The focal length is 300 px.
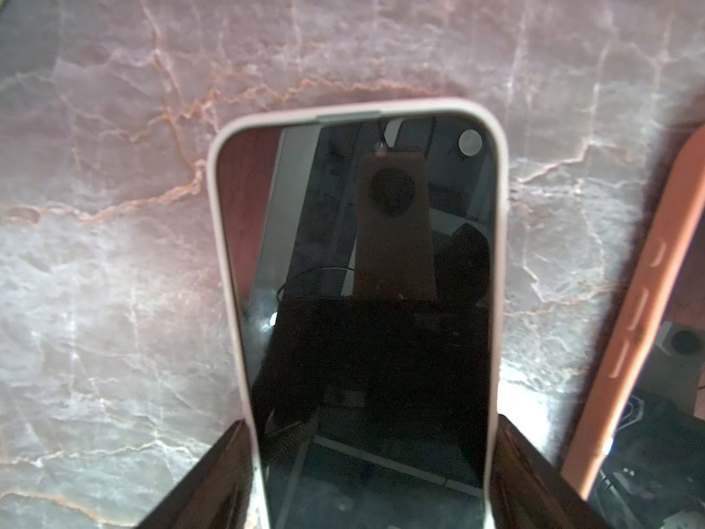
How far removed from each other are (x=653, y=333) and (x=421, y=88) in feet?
0.281

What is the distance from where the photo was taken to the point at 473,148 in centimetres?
7.0

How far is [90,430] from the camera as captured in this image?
0.111 m

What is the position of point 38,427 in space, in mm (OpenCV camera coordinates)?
(-112, 54, 113)

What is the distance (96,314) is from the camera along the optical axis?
101 millimetres

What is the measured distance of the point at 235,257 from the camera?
8.4 centimetres

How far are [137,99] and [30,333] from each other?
8.2 centimetres

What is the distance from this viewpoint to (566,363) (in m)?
0.087

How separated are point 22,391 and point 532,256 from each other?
0.174m

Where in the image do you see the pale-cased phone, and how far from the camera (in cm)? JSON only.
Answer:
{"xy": [360, 273], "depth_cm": 8.1}

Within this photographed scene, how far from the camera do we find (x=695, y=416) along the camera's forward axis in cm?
7.9

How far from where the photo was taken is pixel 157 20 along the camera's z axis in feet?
0.267

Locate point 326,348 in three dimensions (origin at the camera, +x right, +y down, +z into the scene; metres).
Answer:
(-0.007, 0.023, 0.086)

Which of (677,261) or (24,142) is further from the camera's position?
(24,142)

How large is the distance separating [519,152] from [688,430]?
89 mm

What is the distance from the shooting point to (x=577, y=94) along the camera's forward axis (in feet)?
0.240
